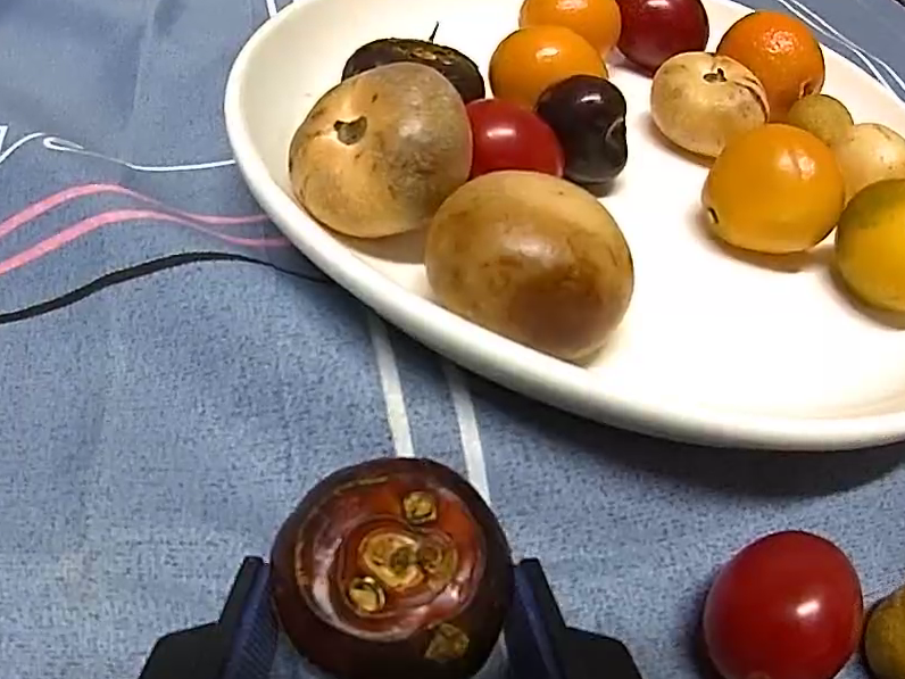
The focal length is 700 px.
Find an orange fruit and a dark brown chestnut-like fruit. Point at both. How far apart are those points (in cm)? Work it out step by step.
Orange fruit: pixel (770, 42), depth ≈ 20.1 cm
Dark brown chestnut-like fruit: pixel (390, 561), depth ≈ 10.8 cm
Offset across the image ≈ 20.6 cm
Depth offset = 20.1 − 10.8 = 9.3 cm
Straight-line distance = √(offset across the image² + depth offset²) = √(20.6² + 9.3²) = 22.6 cm
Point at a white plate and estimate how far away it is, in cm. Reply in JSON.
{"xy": [725, 350], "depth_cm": 15.9}
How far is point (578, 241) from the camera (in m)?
0.133
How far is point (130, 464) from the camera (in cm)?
13.9
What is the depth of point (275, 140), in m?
0.174
